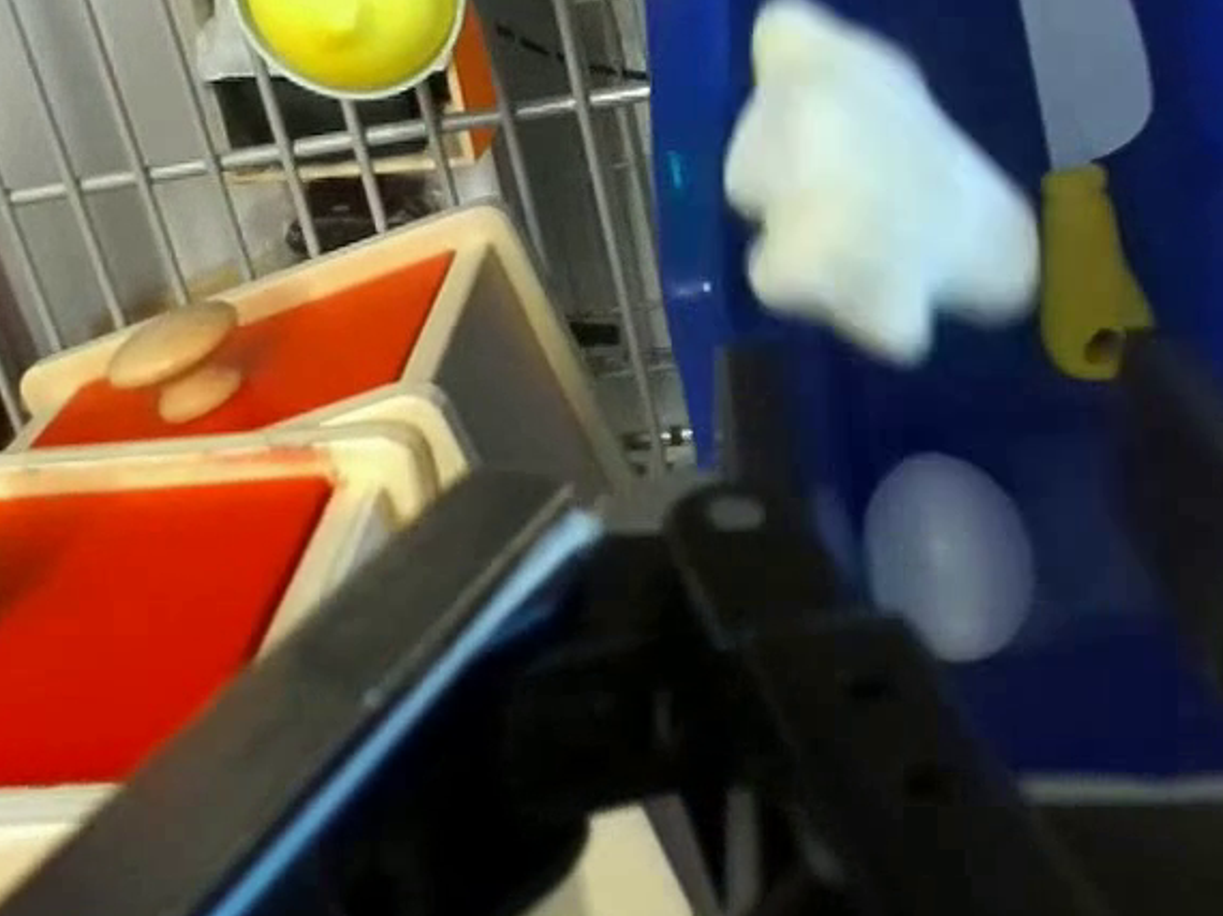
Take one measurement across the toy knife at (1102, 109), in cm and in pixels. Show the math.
True size ≈ 2.5 cm
Edges: (1042, 116), (1149, 105)
Size in the image = sqrt((1149 - 1042)^2 + (116 - 105)^2) = 108 px
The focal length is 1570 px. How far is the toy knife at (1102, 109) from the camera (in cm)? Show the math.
Distance from the camera = focal length * true size / size in the image = 1570 * 2.5 / 108 = 36.3 cm
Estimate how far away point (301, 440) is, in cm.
30.5
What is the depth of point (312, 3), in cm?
31.5
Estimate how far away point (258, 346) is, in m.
0.392
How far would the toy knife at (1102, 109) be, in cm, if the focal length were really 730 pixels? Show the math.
Distance from the camera = focal length * true size / size in the image = 730 * 2.5 / 108 = 16.9 cm
